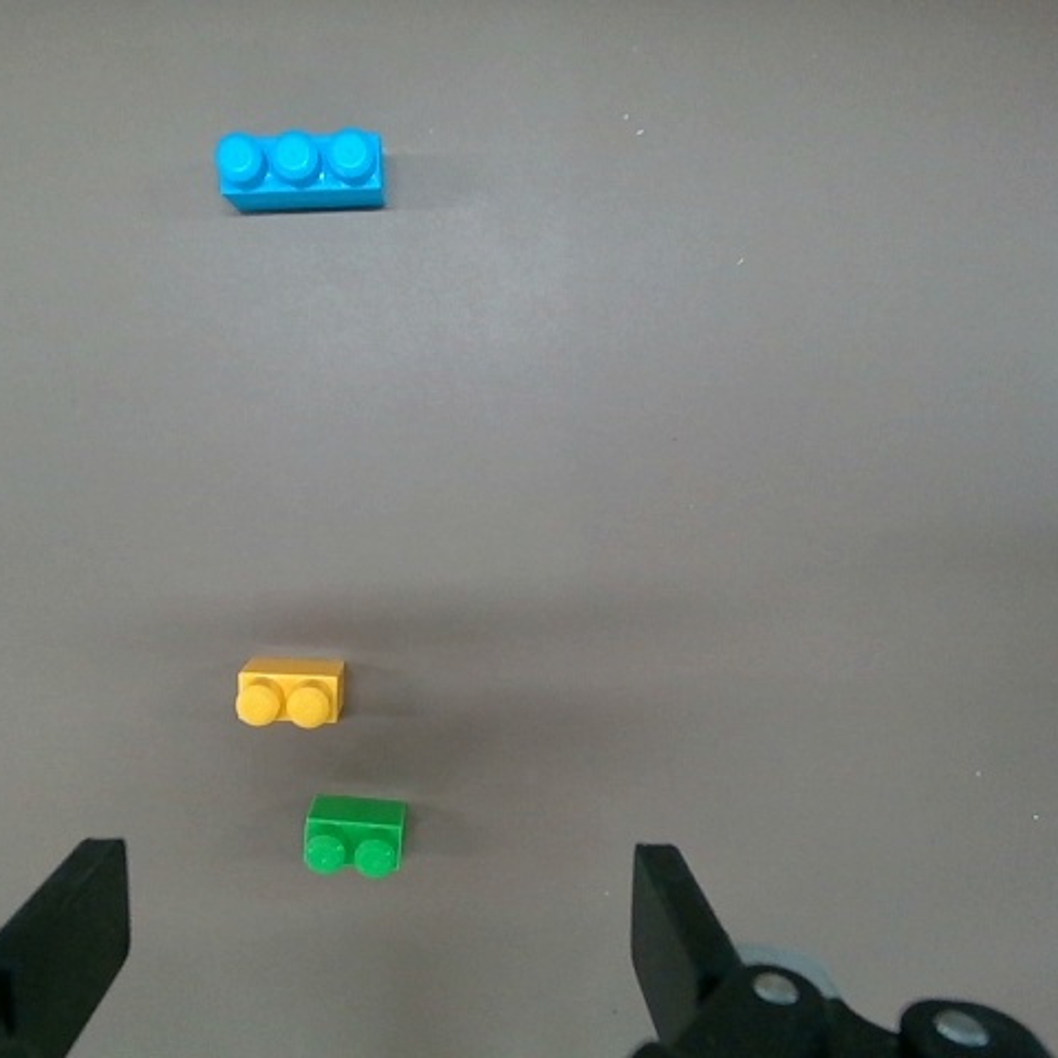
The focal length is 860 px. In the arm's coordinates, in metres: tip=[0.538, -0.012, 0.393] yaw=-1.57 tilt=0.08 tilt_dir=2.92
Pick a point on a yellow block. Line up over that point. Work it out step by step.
Yellow block: at (278, 688)
Going straight down, the gripper lands at: (433, 534)
Error right in the image ≈ -0.097 m
Error up in the image ≈ -0.088 m
Image right, in the arm's axes = (cos(yaw), sin(yaw)) = (cos(-1.57), sin(-1.57)) = (0.001, -1.000)
Image up, in the arm's axes = (-sin(yaw), cos(yaw)) = (1.000, 0.001)
Move = error right × image right + error up × image up = -0.097 × (0.001, -1.000) + (-0.088) × (1.000, 0.001) = (-0.088, 0.097) m
New position = tip + move = (0.538, -0.012) + (-0.088, 0.097) = (0.450, 0.085) m
Distance to move = √((-0.088)² + 0.097²) = 0.131 m
Already lined up (within 0.02 m)? 0.131 ≥ 0.02, so no
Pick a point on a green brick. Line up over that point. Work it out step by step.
Green brick: at (351, 832)
Going straight down, the gripper lands at: (433, 534)
Error right in the image ≈ -0.056 m
Error up in the image ≈ -0.183 m
Image right, in the arm's axes = (cos(yaw), sin(yaw)) = (cos(-1.57), sin(-1.57)) = (0.001, -1.000)
Image up, in the arm's axes = (-sin(yaw), cos(yaw)) = (1.000, 0.001)
Move = error right × image right + error up × image up = -0.056 × (0.001, -1.000) + (-0.183) × (1.000, 0.001) = (-0.183, 0.056) m
New position = tip + move = (0.538, -0.012) + (-0.183, 0.056) = (0.355, 0.044) m
Distance to move = √((-0.183)² + 0.056²) = 0.191 m
Already lined up (within 0.02 m)? 0.191 ≥ 0.02, so no
